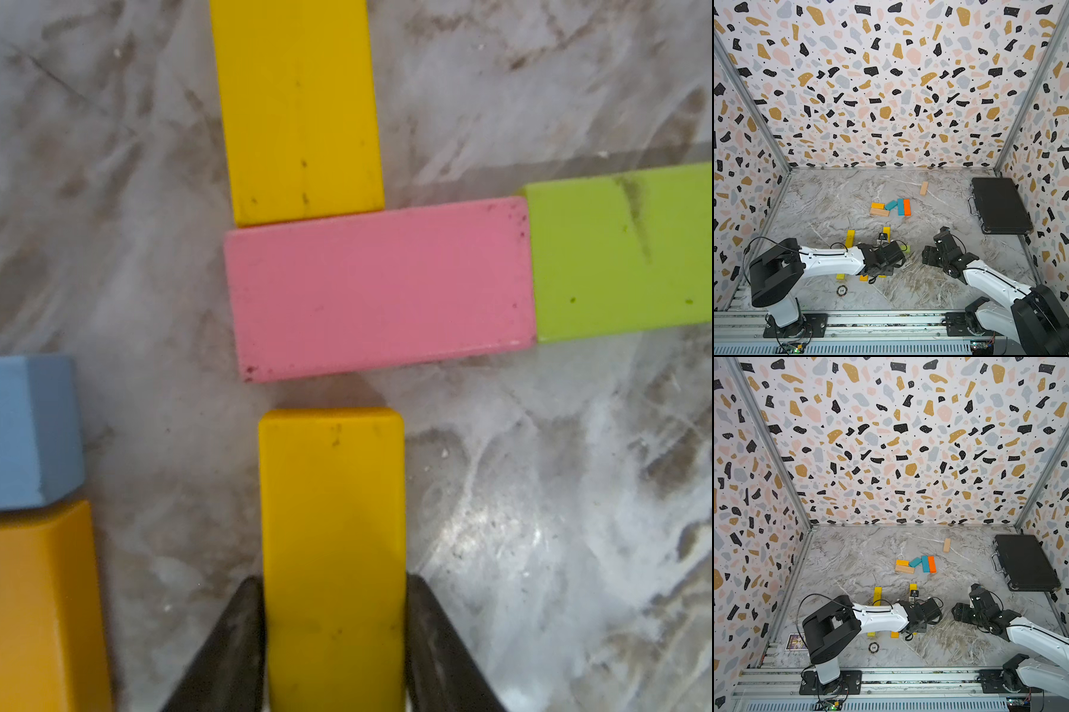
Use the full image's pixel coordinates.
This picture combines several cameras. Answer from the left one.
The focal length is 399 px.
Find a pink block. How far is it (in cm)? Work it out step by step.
Pixel: (379, 288)
Edge pixels: (232, 308), (530, 270)
Size in pixels = sqrt((530 - 232)^2 + (308 - 270)^2) = 300 px
Actual size ≈ 5.9 cm
Depth = focal length * actual size / size in pixels = 399 * 5.9 / 300 = 7.8 cm
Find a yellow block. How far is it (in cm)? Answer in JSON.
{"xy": [332, 493], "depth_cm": 8.0}
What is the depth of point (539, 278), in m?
0.08
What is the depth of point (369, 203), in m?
0.08
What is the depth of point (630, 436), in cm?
9.7
